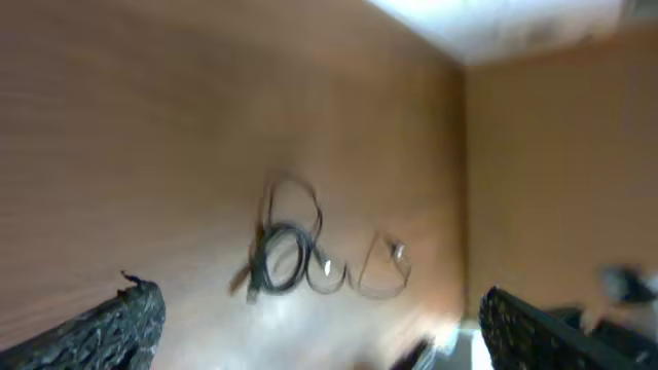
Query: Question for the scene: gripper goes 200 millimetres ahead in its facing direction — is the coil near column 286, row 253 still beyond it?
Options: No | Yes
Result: Yes
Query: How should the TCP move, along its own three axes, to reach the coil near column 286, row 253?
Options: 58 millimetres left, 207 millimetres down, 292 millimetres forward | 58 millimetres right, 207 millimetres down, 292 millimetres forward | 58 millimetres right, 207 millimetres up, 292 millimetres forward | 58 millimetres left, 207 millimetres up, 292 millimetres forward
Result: 58 millimetres left, 207 millimetres down, 292 millimetres forward
